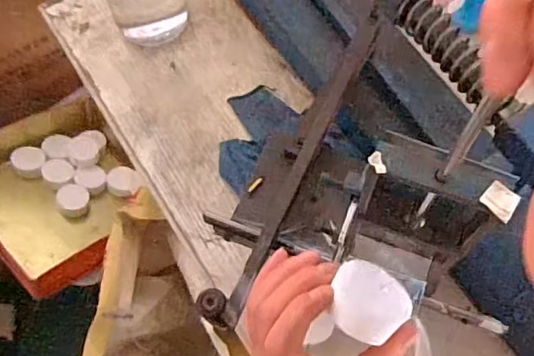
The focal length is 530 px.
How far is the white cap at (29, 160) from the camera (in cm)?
85.1
